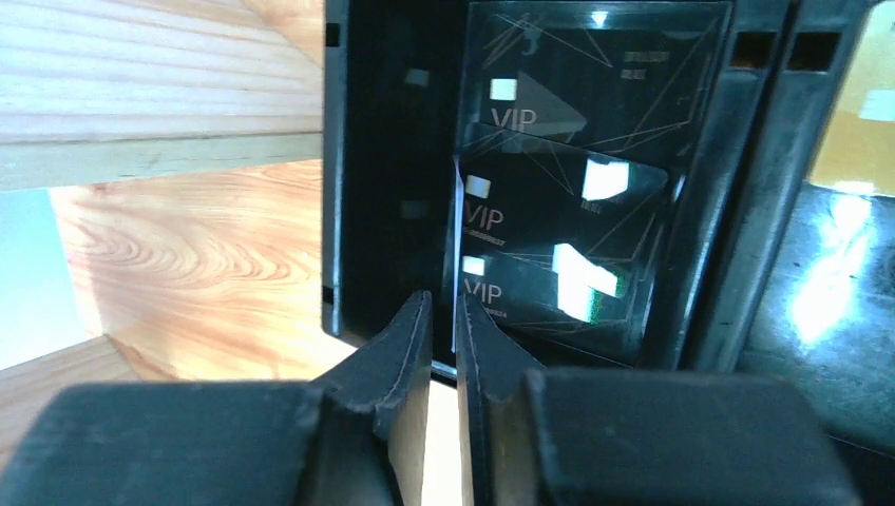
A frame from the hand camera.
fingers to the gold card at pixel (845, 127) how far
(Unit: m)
0.144
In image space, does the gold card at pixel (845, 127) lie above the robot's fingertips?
yes
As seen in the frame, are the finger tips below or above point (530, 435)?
above
